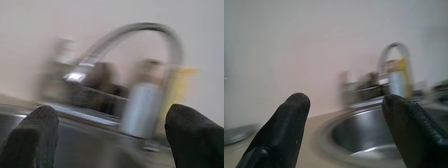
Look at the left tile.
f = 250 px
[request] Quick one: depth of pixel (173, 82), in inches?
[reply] Roughly 22.6 inches from the viewpoint.
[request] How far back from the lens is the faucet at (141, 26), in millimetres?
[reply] Its depth is about 469 millimetres.
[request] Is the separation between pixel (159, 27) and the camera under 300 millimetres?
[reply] No.
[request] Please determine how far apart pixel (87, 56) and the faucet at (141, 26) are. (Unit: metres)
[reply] Close to 0.124 metres.
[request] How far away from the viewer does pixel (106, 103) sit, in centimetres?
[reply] Close to 57.2 centimetres.
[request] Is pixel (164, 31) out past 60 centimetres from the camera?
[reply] No.
